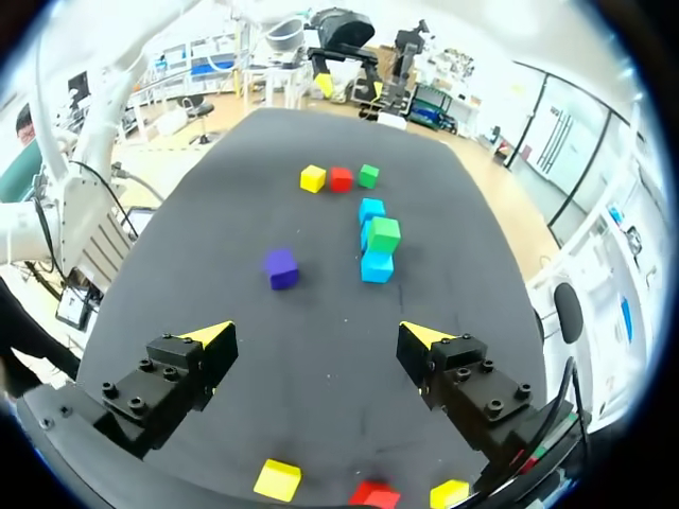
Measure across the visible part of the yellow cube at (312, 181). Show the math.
True span ≈ 4.5 cm
Opposite edges: (312, 165), (312, 192)
Span in pixels = 192 − 165 = 27 px
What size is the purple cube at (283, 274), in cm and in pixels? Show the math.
True span ≈ 4.3 cm
Opposite edges: (276, 250), (288, 288)
Span in pixels = √((288 − 276)² + (288 − 250)²) = 40 px
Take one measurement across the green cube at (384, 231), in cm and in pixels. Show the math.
True span ≈ 3.8 cm
Opposite edges: (382, 251), (386, 218)
Span in pixels = √((386 − 382)² + (251 − 218)²) = 33 px
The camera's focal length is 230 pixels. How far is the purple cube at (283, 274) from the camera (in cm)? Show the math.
Depth = focal length × true span / span in pixels = 230 × 4.3 / 40 = 24.7 cm
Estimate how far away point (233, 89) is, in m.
3.191
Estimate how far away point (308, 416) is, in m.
0.163
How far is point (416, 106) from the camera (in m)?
3.132
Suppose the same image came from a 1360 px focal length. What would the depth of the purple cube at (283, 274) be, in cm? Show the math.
Depth = focal length × true span / span in pixels = 1360 × 4.3 / 40 = 146.2 cm
